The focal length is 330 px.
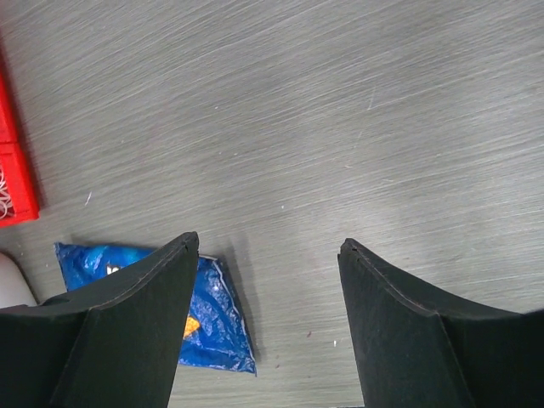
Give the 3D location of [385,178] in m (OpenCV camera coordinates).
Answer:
(0.130, -0.030, 0.384)

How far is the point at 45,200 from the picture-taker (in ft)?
1.753

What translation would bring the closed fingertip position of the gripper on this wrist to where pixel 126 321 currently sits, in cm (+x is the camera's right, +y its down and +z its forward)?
(-3.2, 1.0, -7.1)

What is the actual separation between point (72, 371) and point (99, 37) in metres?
0.514

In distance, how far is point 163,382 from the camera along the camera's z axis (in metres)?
0.106

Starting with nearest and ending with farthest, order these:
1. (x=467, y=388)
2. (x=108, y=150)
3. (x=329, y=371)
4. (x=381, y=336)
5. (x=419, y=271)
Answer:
(x=467, y=388) → (x=381, y=336) → (x=419, y=271) → (x=329, y=371) → (x=108, y=150)

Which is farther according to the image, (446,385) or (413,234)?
(413,234)

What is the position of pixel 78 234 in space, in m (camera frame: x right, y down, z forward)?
(-0.311, 0.049, 0.528)

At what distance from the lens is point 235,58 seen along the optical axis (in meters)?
0.408

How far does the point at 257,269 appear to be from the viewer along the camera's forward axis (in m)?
0.451

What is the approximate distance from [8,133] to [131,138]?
0.630 feet

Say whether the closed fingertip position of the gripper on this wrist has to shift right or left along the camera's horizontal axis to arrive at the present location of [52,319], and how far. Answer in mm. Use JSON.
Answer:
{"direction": "left", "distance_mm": 33}

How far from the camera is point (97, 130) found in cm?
48.3

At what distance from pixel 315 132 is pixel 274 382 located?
354 mm

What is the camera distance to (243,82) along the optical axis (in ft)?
1.347

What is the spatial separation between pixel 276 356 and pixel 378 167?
0.295m

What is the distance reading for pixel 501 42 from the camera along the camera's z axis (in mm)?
331

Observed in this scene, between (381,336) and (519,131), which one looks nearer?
(381,336)

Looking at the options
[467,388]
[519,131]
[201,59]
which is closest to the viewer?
[467,388]

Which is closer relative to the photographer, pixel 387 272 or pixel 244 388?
pixel 387 272

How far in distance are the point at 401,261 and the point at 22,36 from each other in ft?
2.040

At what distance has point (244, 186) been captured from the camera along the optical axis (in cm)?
43.5

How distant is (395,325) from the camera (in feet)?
0.270

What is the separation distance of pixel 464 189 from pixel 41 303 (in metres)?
0.684

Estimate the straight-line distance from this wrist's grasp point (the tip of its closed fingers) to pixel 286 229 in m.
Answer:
0.281

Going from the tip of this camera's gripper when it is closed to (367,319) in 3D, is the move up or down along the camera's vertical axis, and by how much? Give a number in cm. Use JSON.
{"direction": "down", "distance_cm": 1.9}

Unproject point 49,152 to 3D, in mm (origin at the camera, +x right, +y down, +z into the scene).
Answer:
(-349, -80, 515)
